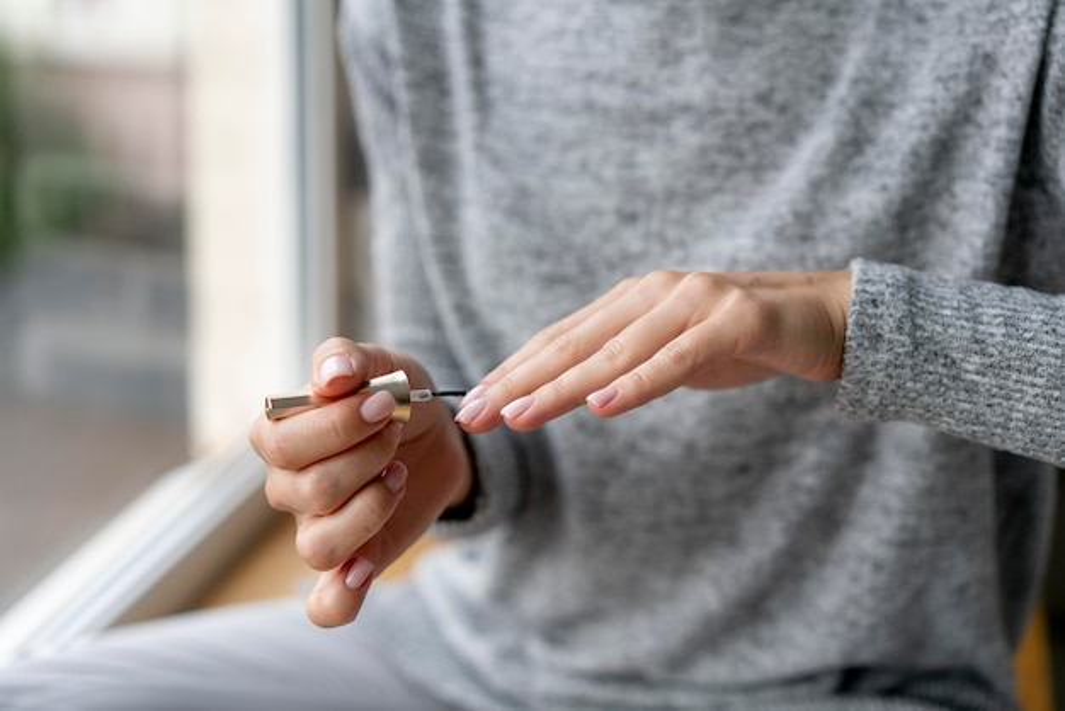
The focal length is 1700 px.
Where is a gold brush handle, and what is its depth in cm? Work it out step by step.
Location: (371, 386)
Opposite edges: (266, 405), (463, 390)
Apparent span = sqrt((463 - 266)^2 + (405 - 390)^2) = 198 px
True span: about 8.2 cm
Depth = focal length * true span / apparent span = 1700 * 8.2 / 198 = 70.4 cm
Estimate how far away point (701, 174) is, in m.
0.903
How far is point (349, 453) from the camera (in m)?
0.708
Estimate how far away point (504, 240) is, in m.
0.944
